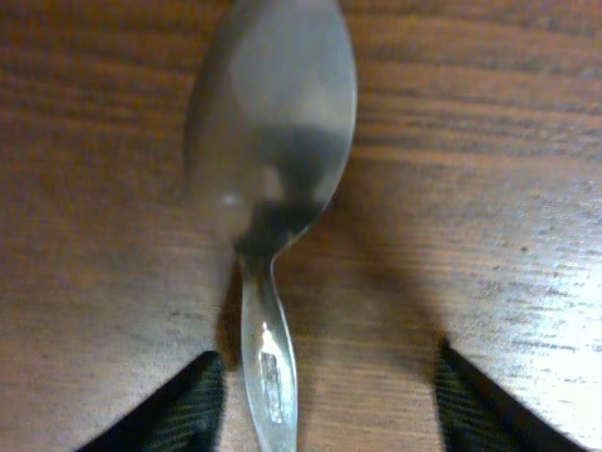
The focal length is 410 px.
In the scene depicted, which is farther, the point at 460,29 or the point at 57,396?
the point at 57,396

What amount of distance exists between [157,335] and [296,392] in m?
0.035

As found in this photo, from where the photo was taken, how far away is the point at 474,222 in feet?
0.256

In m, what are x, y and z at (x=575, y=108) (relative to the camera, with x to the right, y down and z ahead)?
(0.048, -0.021, 0.067)

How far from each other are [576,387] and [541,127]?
0.212ft

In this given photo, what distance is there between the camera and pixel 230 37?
67 millimetres

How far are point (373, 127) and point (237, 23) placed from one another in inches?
1.12

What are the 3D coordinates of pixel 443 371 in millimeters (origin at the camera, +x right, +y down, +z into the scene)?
(31, 32, 87)

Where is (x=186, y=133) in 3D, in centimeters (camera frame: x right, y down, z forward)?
(-2.1, -1.7, 7.6)

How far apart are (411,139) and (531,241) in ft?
0.106

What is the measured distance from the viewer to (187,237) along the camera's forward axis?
87 mm

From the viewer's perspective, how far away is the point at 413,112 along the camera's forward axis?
7.1cm

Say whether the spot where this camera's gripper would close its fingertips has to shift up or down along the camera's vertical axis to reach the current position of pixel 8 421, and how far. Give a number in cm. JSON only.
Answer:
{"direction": "down", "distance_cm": 2.0}

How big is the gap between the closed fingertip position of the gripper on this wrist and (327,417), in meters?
0.018

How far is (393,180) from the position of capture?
0.251 feet

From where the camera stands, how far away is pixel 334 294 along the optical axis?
8.9 cm

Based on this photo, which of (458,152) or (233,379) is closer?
(458,152)

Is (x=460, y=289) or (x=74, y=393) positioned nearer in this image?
(x=460, y=289)

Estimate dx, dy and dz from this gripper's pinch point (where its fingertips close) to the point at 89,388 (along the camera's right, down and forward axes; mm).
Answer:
(-61, 8, 14)

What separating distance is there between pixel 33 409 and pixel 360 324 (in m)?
0.093

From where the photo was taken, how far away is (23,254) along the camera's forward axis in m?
0.093

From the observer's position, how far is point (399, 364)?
9.4 cm

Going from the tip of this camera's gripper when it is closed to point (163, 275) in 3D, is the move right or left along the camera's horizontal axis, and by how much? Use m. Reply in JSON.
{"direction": "left", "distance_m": 0.036}

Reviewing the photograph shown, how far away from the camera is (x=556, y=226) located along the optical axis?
0.076m

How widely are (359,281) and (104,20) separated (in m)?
0.067
